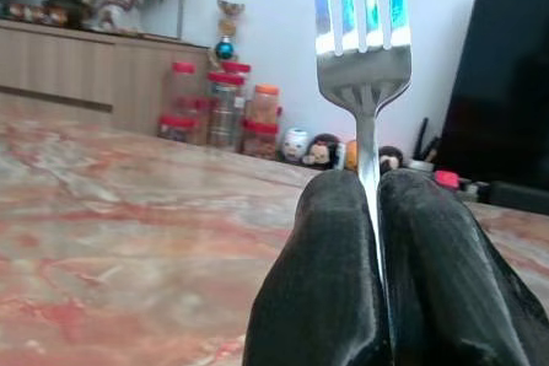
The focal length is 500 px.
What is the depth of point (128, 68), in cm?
124.8
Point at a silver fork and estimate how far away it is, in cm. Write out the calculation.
Position in the image: (361, 81)
Edge pixels: (319, 89), (405, 87)
Size in the image = sqrt((405 - 319)^2 + (89 - 87)^2) = 86 px
Real size: about 1.9 cm
Distance from the camera = focal length * real size / size in the image = 500 * 1.9 / 86 = 11.0 cm
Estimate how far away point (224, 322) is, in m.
0.353
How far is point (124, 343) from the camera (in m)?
0.310
